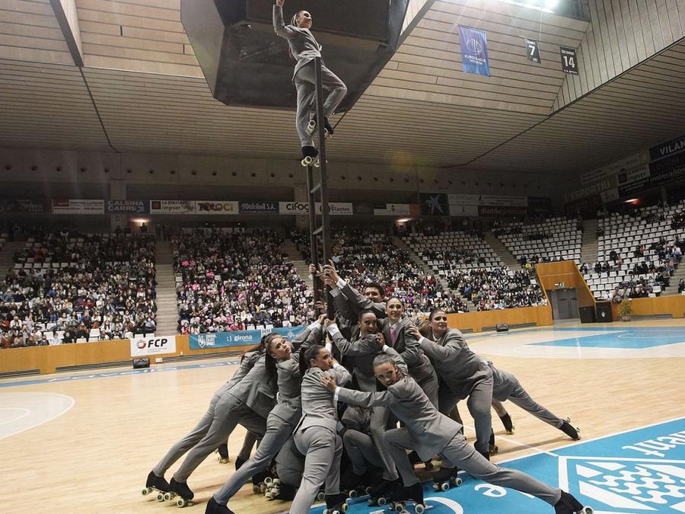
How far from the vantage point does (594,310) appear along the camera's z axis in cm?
2399

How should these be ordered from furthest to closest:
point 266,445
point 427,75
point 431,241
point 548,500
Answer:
point 431,241
point 427,75
point 266,445
point 548,500

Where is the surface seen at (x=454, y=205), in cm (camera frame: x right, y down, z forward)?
(746, -338, 3216)

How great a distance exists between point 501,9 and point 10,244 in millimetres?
24948

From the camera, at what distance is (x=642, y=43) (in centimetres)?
1745

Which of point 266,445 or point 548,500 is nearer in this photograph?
point 548,500

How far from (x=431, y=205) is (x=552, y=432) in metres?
26.6

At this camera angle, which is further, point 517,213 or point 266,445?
point 517,213

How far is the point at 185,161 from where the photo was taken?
1064 inches

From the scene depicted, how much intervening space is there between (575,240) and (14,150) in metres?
32.0

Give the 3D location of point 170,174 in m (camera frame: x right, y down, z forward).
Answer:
(-9.30, -4.45, 26.84)

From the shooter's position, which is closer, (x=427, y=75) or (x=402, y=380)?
(x=402, y=380)

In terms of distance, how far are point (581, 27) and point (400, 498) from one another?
66.0 ft

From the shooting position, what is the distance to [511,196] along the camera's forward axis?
112 feet

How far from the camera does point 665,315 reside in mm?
21471

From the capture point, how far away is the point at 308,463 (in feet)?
12.2

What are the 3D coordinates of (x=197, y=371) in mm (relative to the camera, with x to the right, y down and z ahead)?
(-4563, 3607, 15640)

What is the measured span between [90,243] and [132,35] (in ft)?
44.4

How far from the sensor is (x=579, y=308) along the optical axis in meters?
25.5

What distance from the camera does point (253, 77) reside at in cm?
576

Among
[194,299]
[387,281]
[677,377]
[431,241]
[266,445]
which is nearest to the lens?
[266,445]

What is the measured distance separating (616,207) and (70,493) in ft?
119

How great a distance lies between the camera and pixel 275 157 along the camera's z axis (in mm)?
27963
